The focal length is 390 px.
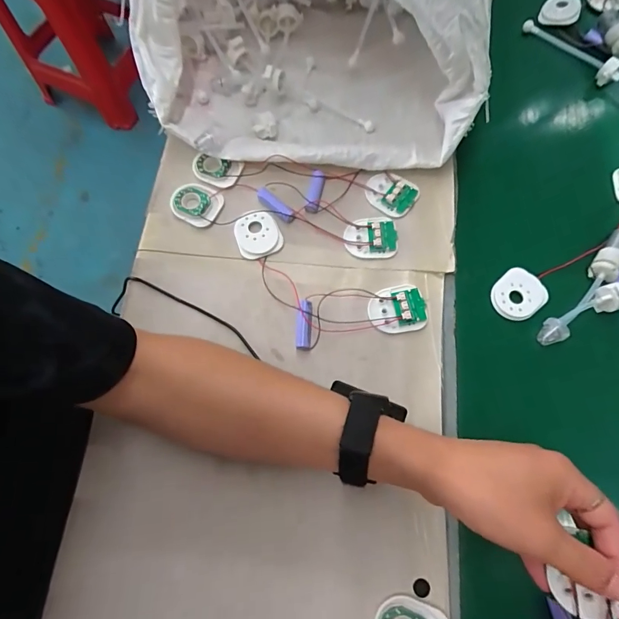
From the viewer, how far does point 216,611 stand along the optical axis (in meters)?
0.339

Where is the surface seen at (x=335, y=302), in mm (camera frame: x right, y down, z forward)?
(27, -7, 398)

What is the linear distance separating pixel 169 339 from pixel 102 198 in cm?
141.1

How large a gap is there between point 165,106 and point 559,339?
48.2 cm

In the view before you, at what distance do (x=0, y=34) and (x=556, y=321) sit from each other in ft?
8.500

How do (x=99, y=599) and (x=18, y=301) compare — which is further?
(x=99, y=599)

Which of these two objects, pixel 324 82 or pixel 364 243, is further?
pixel 324 82

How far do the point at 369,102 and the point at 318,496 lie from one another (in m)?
0.459

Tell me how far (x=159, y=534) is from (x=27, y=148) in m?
1.817

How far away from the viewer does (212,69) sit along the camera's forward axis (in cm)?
52.6

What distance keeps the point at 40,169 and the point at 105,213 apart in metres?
0.369

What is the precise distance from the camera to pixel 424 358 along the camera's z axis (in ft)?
1.244

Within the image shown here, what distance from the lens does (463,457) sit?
0.859 feet

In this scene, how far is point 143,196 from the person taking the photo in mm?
1483

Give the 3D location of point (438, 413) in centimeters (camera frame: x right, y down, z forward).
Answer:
(12.2, 9.9, 37.3)

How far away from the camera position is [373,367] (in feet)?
1.279

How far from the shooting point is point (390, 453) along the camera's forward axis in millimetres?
263

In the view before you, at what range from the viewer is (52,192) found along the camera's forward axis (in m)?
1.479

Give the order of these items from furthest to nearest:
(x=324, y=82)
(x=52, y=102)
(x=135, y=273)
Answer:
(x=52, y=102), (x=324, y=82), (x=135, y=273)

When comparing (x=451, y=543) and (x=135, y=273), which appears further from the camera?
(x=135, y=273)

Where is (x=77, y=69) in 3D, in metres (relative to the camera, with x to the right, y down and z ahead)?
(-0.825, -0.851, 1.394)

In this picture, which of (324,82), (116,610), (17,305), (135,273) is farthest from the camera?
(324,82)

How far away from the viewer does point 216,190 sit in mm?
456
